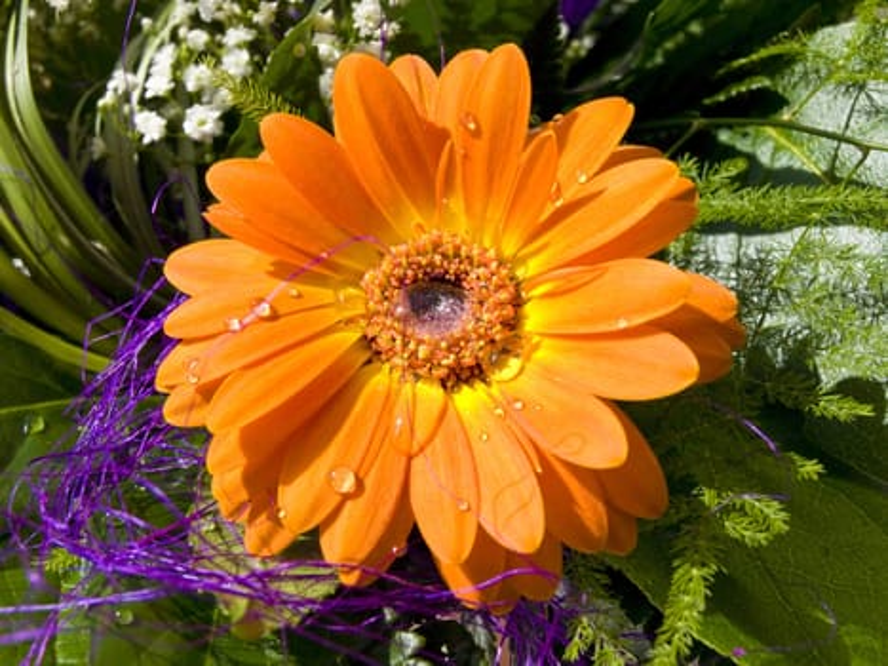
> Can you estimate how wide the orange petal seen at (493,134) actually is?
About 1.2 centimetres.
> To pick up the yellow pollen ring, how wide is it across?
About 2.6 centimetres.
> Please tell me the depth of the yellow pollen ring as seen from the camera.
About 28.7 centimetres.
